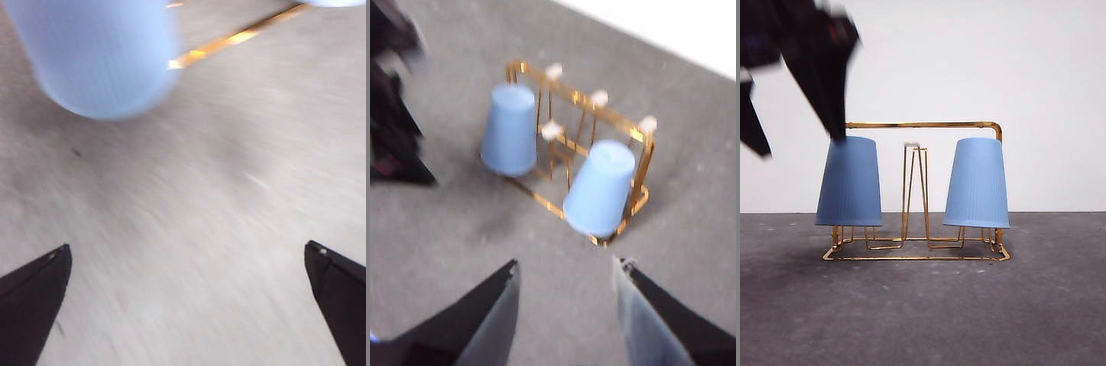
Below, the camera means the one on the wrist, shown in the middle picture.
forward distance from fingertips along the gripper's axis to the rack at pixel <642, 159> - 0.372 m
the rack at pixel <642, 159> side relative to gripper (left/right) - Right
